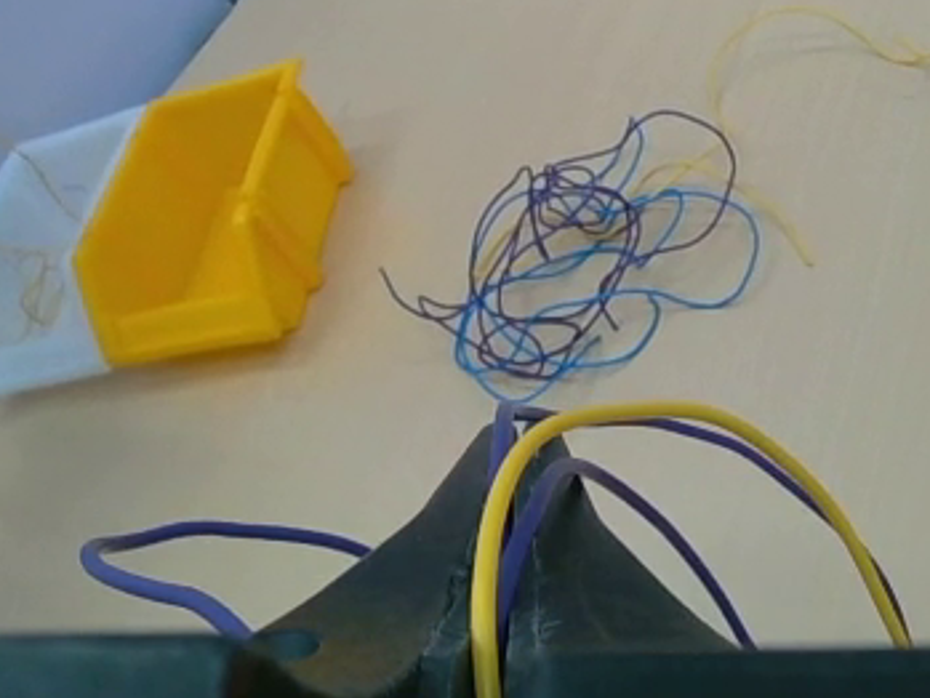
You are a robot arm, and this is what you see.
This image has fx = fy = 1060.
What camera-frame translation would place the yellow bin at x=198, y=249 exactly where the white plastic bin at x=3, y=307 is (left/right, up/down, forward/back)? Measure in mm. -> Left 120mm, then down 38mm, then back 14mm
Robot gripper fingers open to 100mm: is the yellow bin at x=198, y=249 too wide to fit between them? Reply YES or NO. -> YES
